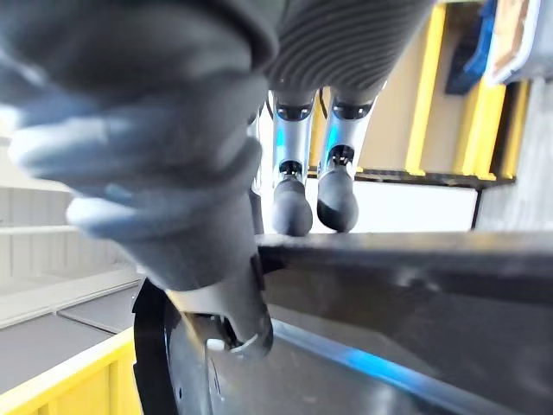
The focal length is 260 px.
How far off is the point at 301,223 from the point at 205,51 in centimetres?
8.2

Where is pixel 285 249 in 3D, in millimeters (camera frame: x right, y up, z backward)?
(6, -12, -102)

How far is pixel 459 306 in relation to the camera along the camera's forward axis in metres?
0.075

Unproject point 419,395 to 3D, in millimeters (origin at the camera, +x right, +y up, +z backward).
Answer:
(61, -71, -105)

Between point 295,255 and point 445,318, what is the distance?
5.0cm

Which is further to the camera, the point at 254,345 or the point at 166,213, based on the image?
the point at 254,345

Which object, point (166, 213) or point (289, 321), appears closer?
point (166, 213)

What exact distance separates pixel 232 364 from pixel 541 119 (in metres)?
1.768

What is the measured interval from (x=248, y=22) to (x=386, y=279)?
0.251 ft

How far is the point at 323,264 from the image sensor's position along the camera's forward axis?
0.092 m

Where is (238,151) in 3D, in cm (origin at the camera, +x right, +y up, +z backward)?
(-0.7, 1.6, -6.3)

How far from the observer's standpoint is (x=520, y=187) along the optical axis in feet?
4.381

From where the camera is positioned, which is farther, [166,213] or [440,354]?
[440,354]

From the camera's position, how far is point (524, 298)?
66 mm

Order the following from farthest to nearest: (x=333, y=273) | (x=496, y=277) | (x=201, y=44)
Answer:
(x=333, y=273) → (x=496, y=277) → (x=201, y=44)

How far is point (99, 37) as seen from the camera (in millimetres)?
40

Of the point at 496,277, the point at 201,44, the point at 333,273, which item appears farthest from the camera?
the point at 333,273

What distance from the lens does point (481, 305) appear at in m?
0.072

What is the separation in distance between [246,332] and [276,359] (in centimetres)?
5.0

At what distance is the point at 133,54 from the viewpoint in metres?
0.042

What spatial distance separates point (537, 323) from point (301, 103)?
11.3 cm

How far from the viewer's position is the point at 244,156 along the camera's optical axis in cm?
6.5

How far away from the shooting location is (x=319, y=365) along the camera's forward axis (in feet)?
0.374
